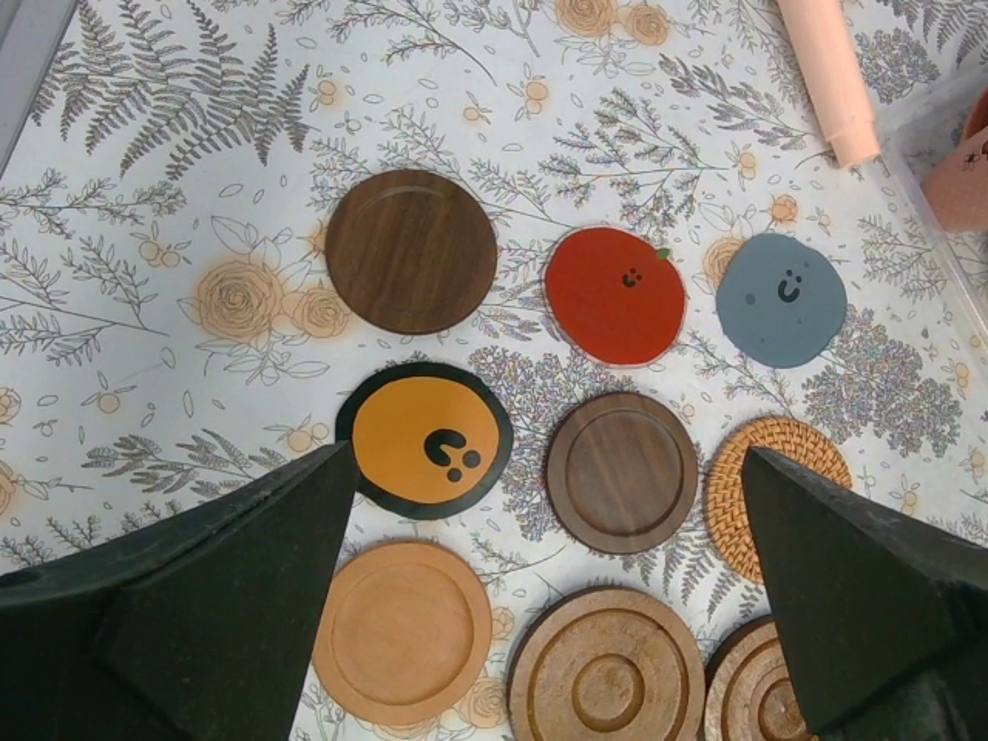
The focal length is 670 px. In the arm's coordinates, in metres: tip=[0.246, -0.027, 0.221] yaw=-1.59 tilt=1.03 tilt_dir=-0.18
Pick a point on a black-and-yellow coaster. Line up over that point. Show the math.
Black-and-yellow coaster: pixel (423, 423)
Spot straight below the gripper: (450, 464)
Offset right in the picture ≈ -0.014 m
Offset up in the picture ≈ 0.021 m
Picture right, in the arm's axes = (cos(yaw), sin(yaw)) = (cos(-1.59), sin(-1.59)) = (-0.019, -1.000)
Picture up, in the arm's axes = (-sin(yaw), cos(yaw)) = (1.000, -0.019)
Move = offset right × picture right + offset up × picture up = -0.014 × (-0.019, -1.000) + 0.021 × (1.000, -0.019) = (0.021, 0.014) m
New position = tip + move = (0.246, -0.027) + (0.021, 0.014) = (0.267, -0.013) m
Length of the move = √(0.021² + 0.014²) = 0.025 m
Lined up to begin with (within 0.02 m)? 0.025 ≥ 0.02, so no
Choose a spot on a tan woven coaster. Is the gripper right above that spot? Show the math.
Tan woven coaster: pixel (727, 513)
Spot straight below the gripper: (450, 464)
Offset right in the picture ≈ 0.159 m
Offset up in the picture ≈ -0.028 m
Picture right, in the arm's axes = (cos(yaw), sin(yaw)) = (cos(-1.59), sin(-1.59)) = (-0.019, -1.000)
Picture up, in the arm's axes = (-sin(yaw), cos(yaw)) = (1.000, -0.019)
Move = offset right × picture right + offset up × picture up = 0.159 × (-0.019, -1.000) + (-0.028) × (1.000, -0.019) = (-0.031, -0.158) m
New position = tip + move = (0.246, -0.027) + (-0.031, -0.158) = (0.215, -0.185) m
Length of the move = √((-0.031)² + (-0.158)²) = 0.161 m
Lined up (within 0.02 m)? 0.161 ≥ 0.02, so no
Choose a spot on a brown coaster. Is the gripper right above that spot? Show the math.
Brown coaster: pixel (409, 235)
Spot straight below the gripper: (450, 464)
Offset right in the picture ≈ -0.025 m
Offset up in the picture ≈ 0.121 m
Picture right, in the arm's axes = (cos(yaw), sin(yaw)) = (cos(-1.59), sin(-1.59)) = (-0.019, -1.000)
Picture up, in the arm's axes = (-sin(yaw), cos(yaw)) = (1.000, -0.019)
Move = offset right × picture right + offset up × picture up = -0.025 × (-0.019, -1.000) + 0.121 × (1.000, -0.019) = (0.121, 0.023) m
New position = tip + move = (0.246, -0.027) + (0.121, 0.023) = (0.367, -0.004) m
Length of the move = √(0.121² + 0.023²) = 0.123 m
Lined up (within 0.02 m)? 0.123 ≥ 0.02, so no
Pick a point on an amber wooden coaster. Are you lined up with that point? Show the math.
Amber wooden coaster: pixel (604, 683)
Spot straight below the gripper: (450, 464)
Offset right in the picture ≈ 0.084 m
Offset up in the picture ≈ -0.116 m
Picture right, in the arm's axes = (cos(yaw), sin(yaw)) = (cos(-1.59), sin(-1.59)) = (-0.019, -1.000)
Picture up, in the arm's axes = (-sin(yaw), cos(yaw)) = (1.000, -0.019)
Move = offset right × picture right + offset up × picture up = 0.084 × (-0.019, -1.000) + (-0.116) × (1.000, -0.019) = (-0.118, -0.082) m
New position = tip + move = (0.246, -0.027) + (-0.118, -0.082) = (0.128, -0.109) m
Length of the move = √((-0.118)² + (-0.082)²) = 0.144 m
Lined up (within 0.02 m)? 0.144 ≥ 0.02, so no
